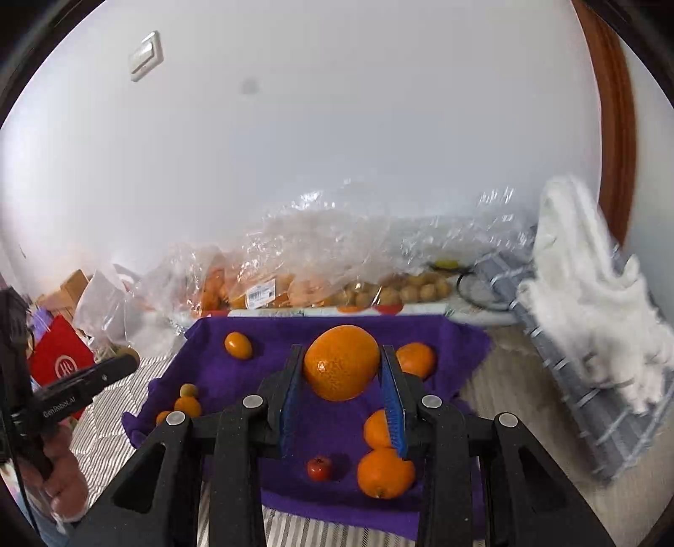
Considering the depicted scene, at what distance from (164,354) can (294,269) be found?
0.872ft

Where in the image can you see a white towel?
(589, 286)

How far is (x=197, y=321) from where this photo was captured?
34.1 cm

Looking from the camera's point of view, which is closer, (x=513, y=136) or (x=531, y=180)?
(x=513, y=136)

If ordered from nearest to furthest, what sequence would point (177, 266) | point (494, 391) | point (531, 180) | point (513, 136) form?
1. point (494, 391)
2. point (513, 136)
3. point (531, 180)
4. point (177, 266)

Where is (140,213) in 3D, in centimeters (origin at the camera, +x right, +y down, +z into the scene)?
(-44.6, -16.2, 43.3)

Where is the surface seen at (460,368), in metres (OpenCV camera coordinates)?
(0.106, 0.074, 0.207)

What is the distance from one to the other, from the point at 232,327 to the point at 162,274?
21.1cm

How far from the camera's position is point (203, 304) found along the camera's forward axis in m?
0.370

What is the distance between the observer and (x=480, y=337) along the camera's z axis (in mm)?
239

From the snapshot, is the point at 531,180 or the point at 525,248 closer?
the point at 525,248

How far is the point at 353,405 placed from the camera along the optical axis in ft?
0.748

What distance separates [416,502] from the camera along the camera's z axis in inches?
5.44

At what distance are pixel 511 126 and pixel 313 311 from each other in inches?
15.27

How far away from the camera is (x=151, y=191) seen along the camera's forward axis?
398 millimetres

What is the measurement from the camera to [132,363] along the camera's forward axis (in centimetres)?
16.7

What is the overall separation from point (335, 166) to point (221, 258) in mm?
257

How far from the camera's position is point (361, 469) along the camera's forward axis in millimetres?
149

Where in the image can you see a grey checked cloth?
(589, 378)
